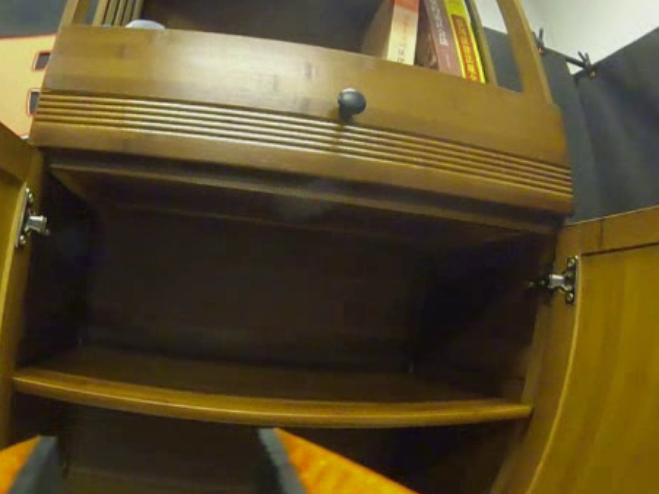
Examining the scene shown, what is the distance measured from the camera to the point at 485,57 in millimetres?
670

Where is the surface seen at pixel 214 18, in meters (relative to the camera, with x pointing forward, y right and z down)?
(0.772, -0.184, -0.492)

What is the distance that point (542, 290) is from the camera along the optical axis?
1.639 ft

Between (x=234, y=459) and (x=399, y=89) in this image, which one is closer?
(x=399, y=89)

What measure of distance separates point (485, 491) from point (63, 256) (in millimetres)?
607

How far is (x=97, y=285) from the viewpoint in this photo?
0.632m

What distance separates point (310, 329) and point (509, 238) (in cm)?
35.2

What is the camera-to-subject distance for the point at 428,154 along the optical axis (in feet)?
1.464

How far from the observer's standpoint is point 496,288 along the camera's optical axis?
599 millimetres

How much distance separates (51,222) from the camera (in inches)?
15.79

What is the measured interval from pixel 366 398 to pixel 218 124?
0.360 meters

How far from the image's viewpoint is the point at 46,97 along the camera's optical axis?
0.341 metres

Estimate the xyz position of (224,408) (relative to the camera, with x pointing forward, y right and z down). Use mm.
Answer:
(379, -82, 160)

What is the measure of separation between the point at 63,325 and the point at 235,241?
0.295 m

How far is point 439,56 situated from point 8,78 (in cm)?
86.6

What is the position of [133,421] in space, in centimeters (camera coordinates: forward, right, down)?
(65.8, -29.3, 32.7)

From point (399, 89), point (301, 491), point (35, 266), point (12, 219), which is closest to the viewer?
point (301, 491)

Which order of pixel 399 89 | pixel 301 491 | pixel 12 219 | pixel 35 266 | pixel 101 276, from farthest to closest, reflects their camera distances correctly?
pixel 101 276, pixel 399 89, pixel 35 266, pixel 12 219, pixel 301 491

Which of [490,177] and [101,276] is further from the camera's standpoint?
[101,276]

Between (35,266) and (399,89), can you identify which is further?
(399,89)

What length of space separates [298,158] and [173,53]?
0.163 metres

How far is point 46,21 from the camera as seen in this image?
826 mm

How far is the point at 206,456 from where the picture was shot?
0.701m
